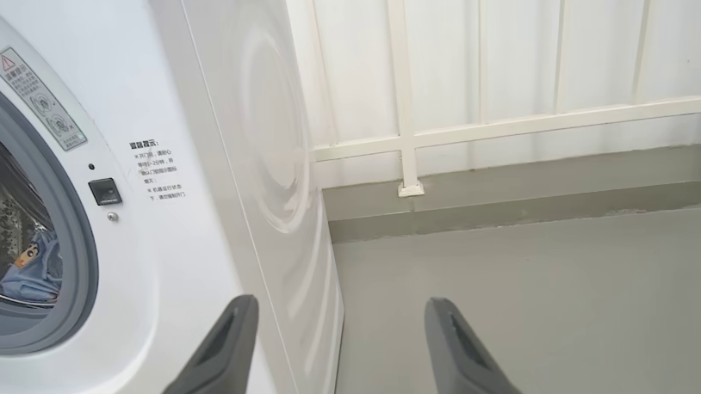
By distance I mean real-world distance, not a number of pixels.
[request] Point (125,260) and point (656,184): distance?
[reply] Approx. 115.5 centimetres.
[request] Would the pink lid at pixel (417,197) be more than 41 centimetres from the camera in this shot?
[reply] Not in this picture.
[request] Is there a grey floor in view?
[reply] Yes.
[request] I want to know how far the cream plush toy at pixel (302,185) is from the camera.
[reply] Not in frame.
